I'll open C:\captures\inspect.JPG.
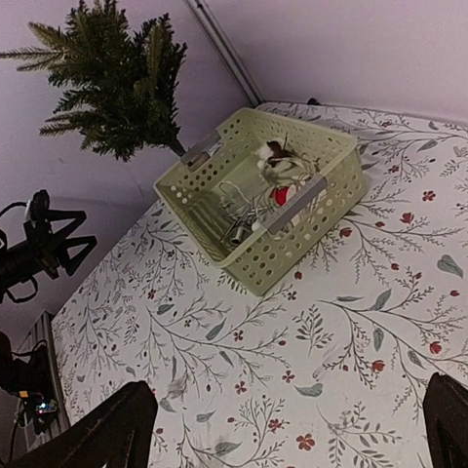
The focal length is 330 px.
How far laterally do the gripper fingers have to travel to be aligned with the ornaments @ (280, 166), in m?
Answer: 0.004 m to the left
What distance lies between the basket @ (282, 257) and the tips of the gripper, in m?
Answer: roughly 0.278 m
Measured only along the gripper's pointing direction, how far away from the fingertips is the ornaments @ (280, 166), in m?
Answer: roughly 0.433 m
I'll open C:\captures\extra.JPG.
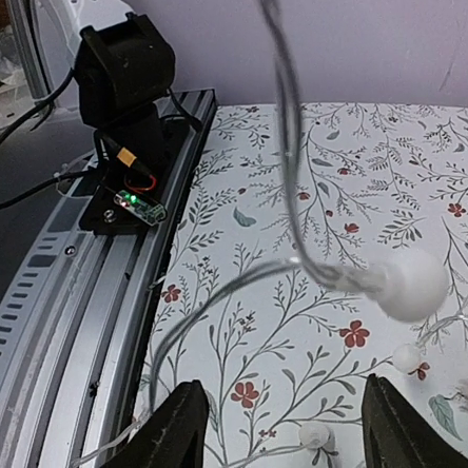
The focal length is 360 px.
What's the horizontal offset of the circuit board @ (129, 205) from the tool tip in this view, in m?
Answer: 0.129 m to the left
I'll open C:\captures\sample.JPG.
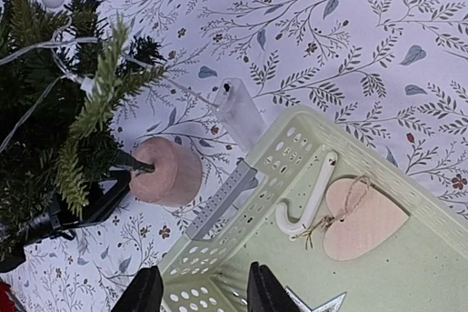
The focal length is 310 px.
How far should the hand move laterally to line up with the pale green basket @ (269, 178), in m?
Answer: 0.061 m to the right
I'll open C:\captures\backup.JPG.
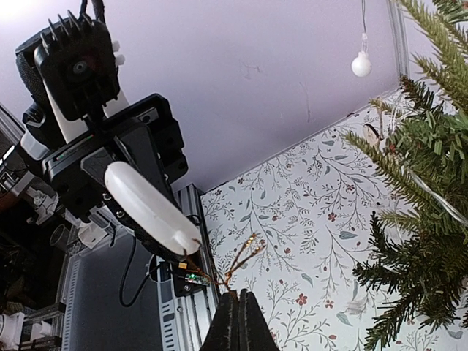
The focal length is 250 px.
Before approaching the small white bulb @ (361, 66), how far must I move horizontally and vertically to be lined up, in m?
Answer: 0.088 m to the right / 0.093 m up
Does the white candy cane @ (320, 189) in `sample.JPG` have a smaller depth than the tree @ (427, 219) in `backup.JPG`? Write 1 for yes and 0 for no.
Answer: 0
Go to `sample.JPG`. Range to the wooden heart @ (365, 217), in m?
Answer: roughly 0.237 m
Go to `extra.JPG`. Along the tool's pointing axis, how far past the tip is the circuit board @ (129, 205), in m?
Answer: roughly 0.207 m
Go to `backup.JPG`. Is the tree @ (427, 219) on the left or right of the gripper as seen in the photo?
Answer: right
